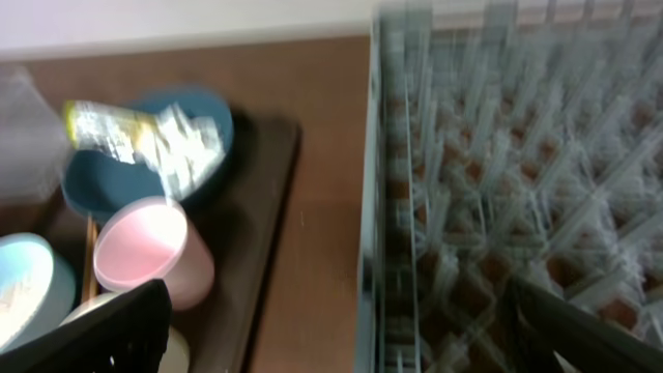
L/R of the bowl seen at <105, 182> w.r.t. gripper: Left.
approach-axis distance from the jaw tips to the bowl seen at <105, 182>: 11.7 in.
